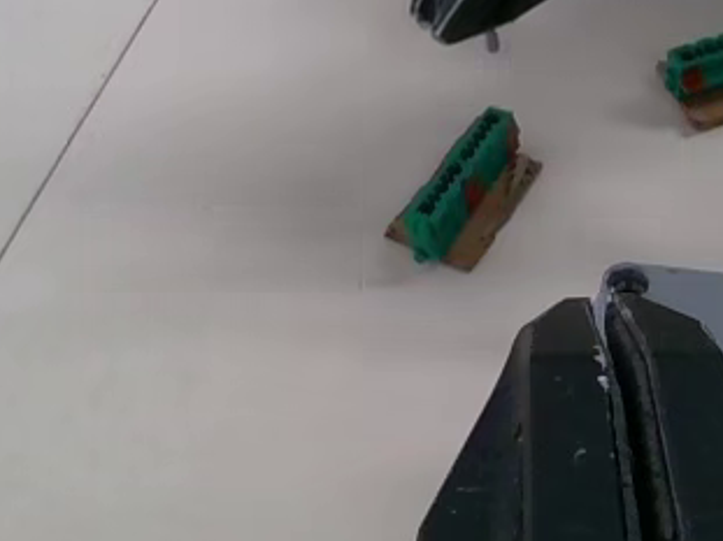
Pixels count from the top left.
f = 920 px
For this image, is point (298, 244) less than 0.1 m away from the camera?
Nope.

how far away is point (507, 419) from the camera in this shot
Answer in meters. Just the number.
0.07

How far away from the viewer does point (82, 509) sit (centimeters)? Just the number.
23

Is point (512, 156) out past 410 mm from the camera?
Nope.

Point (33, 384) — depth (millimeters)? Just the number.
256

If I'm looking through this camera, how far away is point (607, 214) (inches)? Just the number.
9

